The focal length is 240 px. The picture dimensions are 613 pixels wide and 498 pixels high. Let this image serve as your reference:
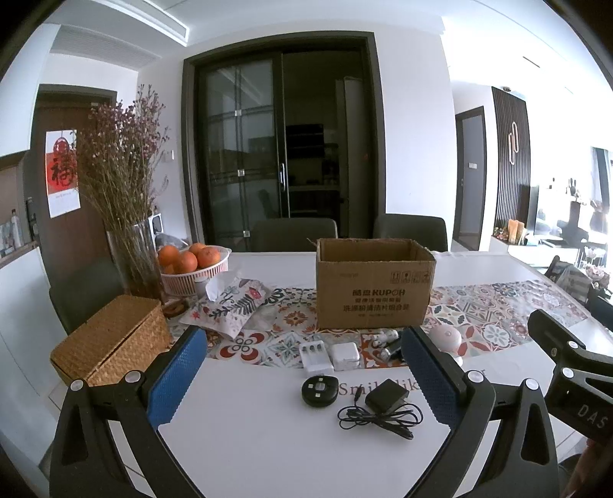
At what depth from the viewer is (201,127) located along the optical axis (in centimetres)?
160.5

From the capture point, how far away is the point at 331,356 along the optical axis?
37.2 centimetres

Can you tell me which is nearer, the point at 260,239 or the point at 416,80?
the point at 260,239

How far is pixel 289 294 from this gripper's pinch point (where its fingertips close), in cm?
49.3

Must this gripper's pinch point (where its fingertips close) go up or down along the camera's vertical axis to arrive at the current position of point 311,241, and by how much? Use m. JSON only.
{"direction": "up", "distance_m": 0.111}

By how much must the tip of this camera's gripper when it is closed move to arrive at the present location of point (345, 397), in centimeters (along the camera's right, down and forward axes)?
(6.3, 17.3, 18.2)

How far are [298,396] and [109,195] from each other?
21.57 inches

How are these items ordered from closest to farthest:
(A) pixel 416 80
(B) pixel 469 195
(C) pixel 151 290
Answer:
(C) pixel 151 290 < (A) pixel 416 80 < (B) pixel 469 195

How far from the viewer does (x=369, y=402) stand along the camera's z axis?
0.915 feet

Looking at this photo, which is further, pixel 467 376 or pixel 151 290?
pixel 151 290

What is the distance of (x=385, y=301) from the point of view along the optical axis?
430mm

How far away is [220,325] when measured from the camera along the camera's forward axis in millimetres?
428

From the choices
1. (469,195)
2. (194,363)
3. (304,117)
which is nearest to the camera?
(194,363)

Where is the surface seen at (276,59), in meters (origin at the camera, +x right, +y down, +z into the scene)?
(-0.217, -1.579, 1.341)

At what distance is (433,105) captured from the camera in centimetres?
126.9

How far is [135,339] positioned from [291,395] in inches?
11.30

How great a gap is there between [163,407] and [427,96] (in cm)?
198.7

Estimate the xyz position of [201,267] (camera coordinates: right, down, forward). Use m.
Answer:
(-0.291, 0.020, 0.628)

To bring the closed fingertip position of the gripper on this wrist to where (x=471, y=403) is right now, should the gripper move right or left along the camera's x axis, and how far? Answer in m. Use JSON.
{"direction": "right", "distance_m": 0.052}

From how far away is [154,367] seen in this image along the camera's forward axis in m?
0.069

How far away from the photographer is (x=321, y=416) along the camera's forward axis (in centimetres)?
28.3

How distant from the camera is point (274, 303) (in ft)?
1.891

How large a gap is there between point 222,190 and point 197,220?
33.3 cm

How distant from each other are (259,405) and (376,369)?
7.93 inches

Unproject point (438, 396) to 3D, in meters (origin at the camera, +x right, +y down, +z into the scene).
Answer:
(0.050, 0.050, 0.066)

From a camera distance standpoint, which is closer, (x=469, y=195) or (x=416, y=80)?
(x=416, y=80)

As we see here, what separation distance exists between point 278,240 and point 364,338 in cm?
63.4
